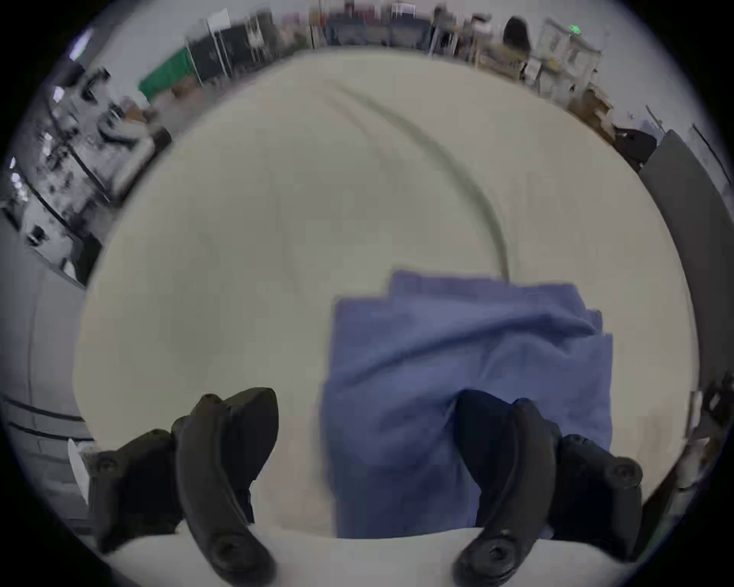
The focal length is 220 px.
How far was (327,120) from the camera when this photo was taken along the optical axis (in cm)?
29.4

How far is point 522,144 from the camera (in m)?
0.268

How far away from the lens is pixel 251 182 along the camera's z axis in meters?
0.273

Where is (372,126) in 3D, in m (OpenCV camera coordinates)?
(0.009, -0.272, 0.285)

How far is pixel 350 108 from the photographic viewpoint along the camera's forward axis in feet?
0.984

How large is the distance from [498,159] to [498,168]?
0.077 ft

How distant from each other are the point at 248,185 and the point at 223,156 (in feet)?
0.388

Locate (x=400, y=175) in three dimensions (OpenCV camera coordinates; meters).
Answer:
(0.042, -0.155, 0.256)

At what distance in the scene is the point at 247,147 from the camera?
288mm

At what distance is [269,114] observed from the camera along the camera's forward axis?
0.302 meters

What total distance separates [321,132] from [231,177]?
16.5cm

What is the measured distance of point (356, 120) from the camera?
0.955ft

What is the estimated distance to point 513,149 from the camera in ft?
0.874

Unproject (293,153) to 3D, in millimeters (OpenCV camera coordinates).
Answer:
(-115, -219, 281)

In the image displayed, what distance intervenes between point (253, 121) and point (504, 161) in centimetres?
46.5

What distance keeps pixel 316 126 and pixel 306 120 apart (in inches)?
1.18

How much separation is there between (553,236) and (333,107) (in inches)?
16.91

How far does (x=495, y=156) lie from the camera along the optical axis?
0.265 meters
